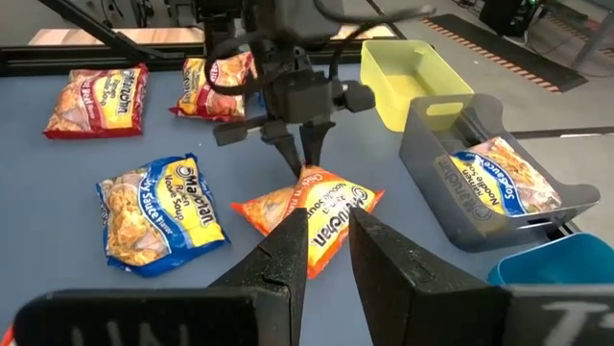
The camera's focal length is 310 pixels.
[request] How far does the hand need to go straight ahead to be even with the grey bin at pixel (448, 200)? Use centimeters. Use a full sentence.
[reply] Along where the gripper points, the separation between its tips and the grey bin at pixel (448, 200) is 22.0 centimeters.
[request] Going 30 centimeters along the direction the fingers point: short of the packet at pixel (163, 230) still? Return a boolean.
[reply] False
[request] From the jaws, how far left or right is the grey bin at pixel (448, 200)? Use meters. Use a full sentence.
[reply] Lining my fingers up with the grey bin at pixel (448, 200) takes a sideways move of 0.150 meters right.
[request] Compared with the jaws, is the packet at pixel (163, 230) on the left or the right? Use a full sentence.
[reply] From the hand's current position, the packet at pixel (163, 230) is to the left.
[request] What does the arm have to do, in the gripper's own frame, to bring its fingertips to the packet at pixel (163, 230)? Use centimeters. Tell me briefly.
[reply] It's 14.9 centimeters left, 10.5 centimeters down and 16.8 centimeters forward.
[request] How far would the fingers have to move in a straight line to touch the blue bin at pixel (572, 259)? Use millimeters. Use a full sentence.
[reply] Distance from the claw tips to the blue bin at pixel (572, 259) is estimated at 341 millimeters.
